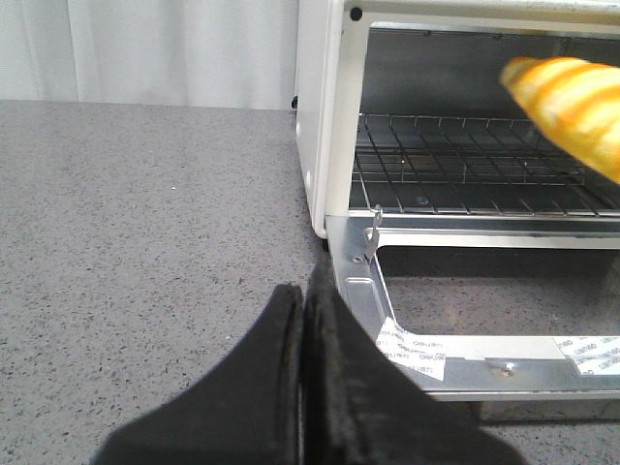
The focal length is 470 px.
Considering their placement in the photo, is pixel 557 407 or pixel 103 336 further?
pixel 103 336

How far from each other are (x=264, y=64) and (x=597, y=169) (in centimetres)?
50.6

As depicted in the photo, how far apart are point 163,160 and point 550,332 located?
41.9cm

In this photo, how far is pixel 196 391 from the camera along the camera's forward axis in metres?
0.07

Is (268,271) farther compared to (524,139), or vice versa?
(524,139)

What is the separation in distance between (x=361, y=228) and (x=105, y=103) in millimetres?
514

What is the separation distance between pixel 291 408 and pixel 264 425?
0.56 inches

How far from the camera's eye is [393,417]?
0.06 m

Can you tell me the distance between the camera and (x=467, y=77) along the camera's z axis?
1.788ft

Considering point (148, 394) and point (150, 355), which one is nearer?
point (148, 394)

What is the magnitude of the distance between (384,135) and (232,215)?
8.31 inches

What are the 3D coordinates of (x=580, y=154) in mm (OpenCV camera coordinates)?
(170, -36, 303)

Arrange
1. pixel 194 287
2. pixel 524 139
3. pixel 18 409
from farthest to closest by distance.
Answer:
pixel 524 139, pixel 194 287, pixel 18 409

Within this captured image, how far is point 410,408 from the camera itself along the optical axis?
67mm

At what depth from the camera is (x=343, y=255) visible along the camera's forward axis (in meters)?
0.33

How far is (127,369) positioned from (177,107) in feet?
1.66

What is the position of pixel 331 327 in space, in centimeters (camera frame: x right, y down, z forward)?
(0.4, 2.3, 9.5)

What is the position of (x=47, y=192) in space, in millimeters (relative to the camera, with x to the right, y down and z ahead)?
(-253, -18, 461)

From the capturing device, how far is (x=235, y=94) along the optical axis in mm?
716

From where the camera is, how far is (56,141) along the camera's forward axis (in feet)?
1.87

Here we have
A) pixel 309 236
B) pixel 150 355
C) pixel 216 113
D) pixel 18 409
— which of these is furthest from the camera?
pixel 216 113

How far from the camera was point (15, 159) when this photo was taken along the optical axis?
0.52 m

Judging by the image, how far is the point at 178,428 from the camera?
60 mm
